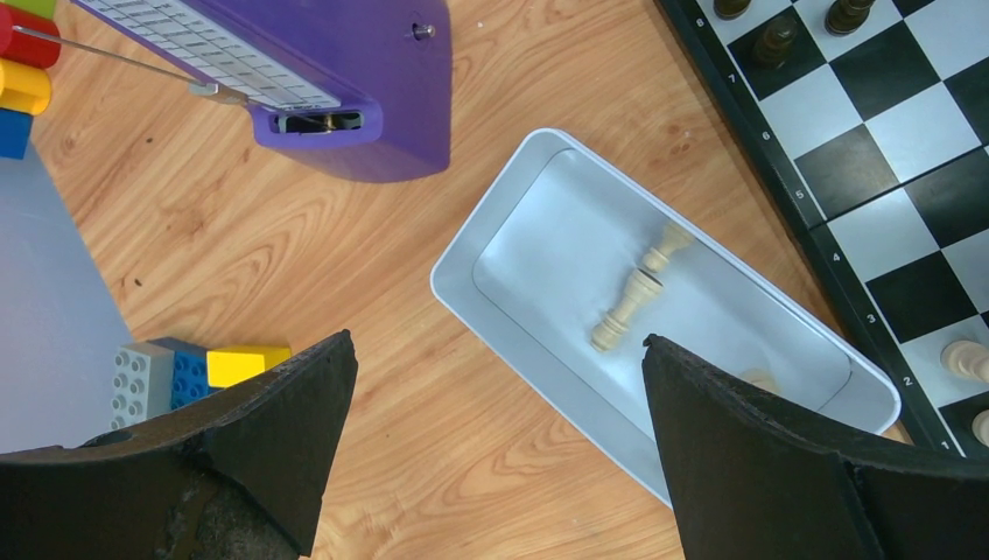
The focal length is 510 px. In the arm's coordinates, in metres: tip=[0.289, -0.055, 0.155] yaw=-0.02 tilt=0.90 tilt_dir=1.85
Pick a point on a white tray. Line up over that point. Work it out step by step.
White tray: at (561, 230)
Where the gripper would land: (586, 307)
Error right in the picture ≈ -0.015 m
Error up in the picture ≈ 0.043 m
Picture right, in the arm's axes = (cos(yaw), sin(yaw)) = (cos(-0.02), sin(-0.02)) = (1.000, -0.020)
Picture up, in the arm's axes = (-sin(yaw), cos(yaw)) = (0.020, 1.000)
Move = error right × picture right + error up × picture up = -0.015 × (1.000, -0.020) + 0.043 × (0.020, 1.000) = (-0.014, 0.043) m
New position = tip + move = (0.289, -0.055) + (-0.014, 0.043) = (0.275, -0.012) m
Length of the move = √((-0.014)² + 0.043²) = 0.045 m
Lined up before the move (within 0.02 m)? 0.045 ≥ 0.02, so no
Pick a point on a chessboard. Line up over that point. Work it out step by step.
Chessboard: at (856, 117)
Where the gripper would land: (586, 307)
Error right in the picture ≈ 0.123 m
Error up in the picture ≈ 0.091 m
Picture right, in the arm's axes = (cos(yaw), sin(yaw)) = (cos(-0.02), sin(-0.02)) = (1.000, -0.020)
Picture up, in the arm's axes = (-sin(yaw), cos(yaw)) = (0.020, 1.000)
Move = error right × picture right + error up × picture up = 0.123 × (1.000, -0.020) + 0.091 × (0.020, 1.000) = (0.125, 0.089) m
New position = tip + move = (0.289, -0.055) + (0.125, 0.089) = (0.414, 0.034) m
Length of the move = √(0.125² + 0.089²) = 0.153 m
Lined up before the move (within 0.02 m)? 0.153 ≥ 0.02, so no
